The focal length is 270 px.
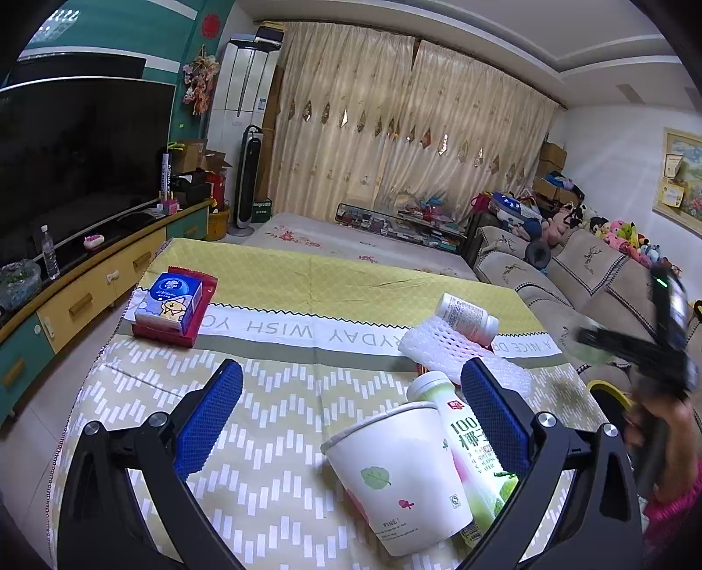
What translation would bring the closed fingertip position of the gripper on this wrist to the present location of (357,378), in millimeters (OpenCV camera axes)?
(9, 48, 111)

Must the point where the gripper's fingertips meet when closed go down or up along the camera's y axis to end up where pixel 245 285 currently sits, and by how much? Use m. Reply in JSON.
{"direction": "up", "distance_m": 0.040}

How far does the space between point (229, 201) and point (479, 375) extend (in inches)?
99.83

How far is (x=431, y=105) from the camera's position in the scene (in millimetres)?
2184

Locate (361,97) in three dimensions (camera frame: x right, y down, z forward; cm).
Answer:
(13.7, -193.8, 221.8)

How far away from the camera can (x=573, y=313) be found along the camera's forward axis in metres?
1.155

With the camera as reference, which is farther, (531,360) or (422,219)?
(422,219)

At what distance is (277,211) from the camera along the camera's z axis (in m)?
2.756

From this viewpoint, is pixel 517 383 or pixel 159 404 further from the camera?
pixel 517 383

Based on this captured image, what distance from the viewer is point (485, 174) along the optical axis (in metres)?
2.452

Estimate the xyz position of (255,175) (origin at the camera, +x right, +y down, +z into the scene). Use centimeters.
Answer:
(-81.6, -100.6, 213.7)

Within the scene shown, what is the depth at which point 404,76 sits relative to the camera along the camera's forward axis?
2054 mm

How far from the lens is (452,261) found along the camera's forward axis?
229.8 cm

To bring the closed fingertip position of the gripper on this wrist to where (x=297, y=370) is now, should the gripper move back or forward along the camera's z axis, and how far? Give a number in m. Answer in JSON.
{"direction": "forward", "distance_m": 0.102}

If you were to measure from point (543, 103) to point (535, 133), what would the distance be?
1.395 feet

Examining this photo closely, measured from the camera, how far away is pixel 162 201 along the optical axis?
143.4 centimetres

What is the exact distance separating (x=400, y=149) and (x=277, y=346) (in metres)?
2.778

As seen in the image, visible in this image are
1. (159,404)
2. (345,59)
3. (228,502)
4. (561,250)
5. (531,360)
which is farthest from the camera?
(345,59)

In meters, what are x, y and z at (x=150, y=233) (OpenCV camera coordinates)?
(-1.150, -0.329, 1.238)

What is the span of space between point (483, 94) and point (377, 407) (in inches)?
122.05

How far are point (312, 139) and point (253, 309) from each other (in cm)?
266.5

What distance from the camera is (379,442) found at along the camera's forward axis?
0.421 feet

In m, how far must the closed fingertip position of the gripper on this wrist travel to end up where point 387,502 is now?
0.082

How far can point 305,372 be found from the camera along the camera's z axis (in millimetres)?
233

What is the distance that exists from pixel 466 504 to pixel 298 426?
13.2 cm

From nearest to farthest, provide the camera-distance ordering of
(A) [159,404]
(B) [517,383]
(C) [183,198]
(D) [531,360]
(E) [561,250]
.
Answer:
(A) [159,404] → (B) [517,383] → (D) [531,360] → (C) [183,198] → (E) [561,250]
